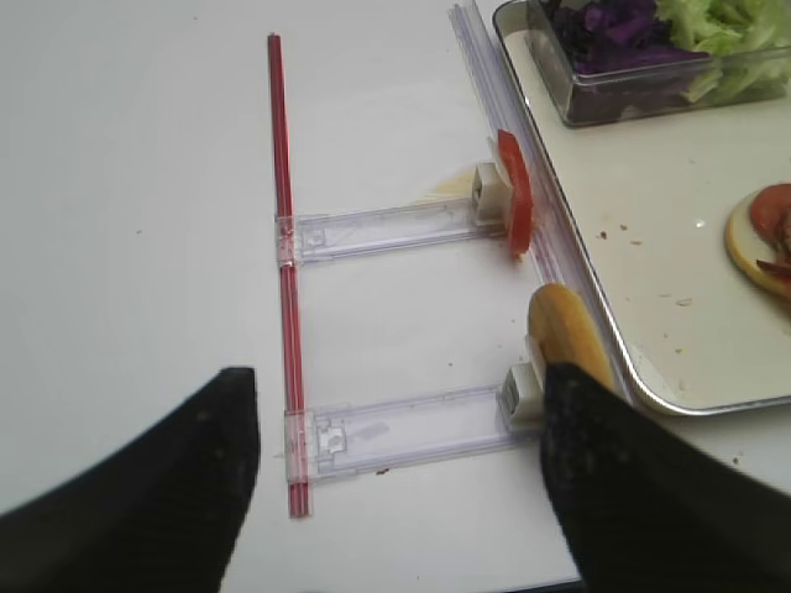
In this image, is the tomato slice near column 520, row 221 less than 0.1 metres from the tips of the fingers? No
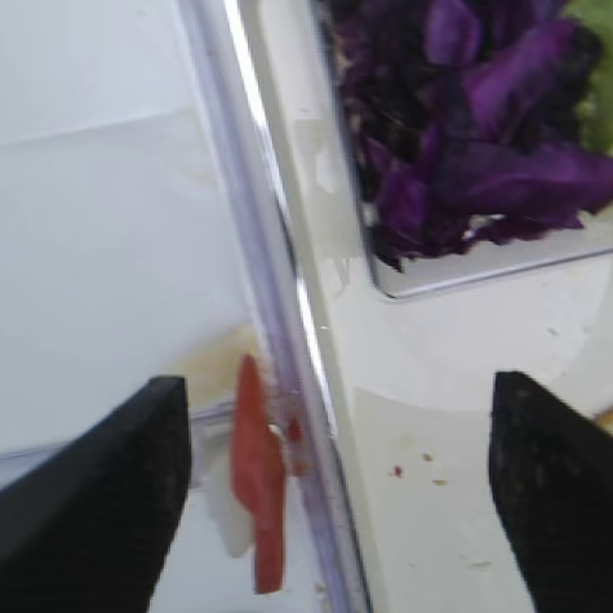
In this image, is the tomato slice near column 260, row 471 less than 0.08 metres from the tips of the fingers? No
